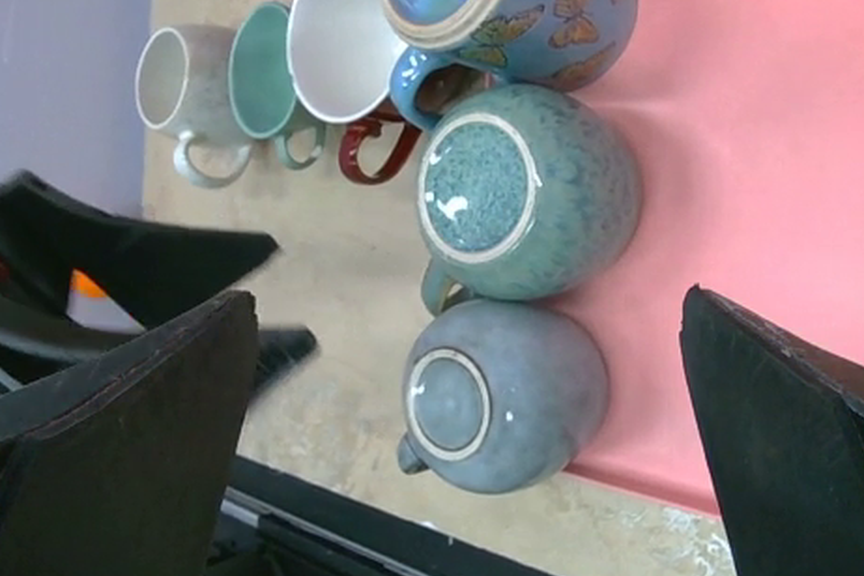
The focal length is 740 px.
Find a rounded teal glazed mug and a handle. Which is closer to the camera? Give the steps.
Rounded teal glazed mug: pixel (526, 180), depth ≈ 32.9 cm
Handle: pixel (182, 156), depth ≈ 53.9 cm
Compare the depths: 32.9 < 53.9
Closer: rounded teal glazed mug
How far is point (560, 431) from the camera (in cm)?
34.3
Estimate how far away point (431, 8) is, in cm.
32.8
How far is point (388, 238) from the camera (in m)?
0.509
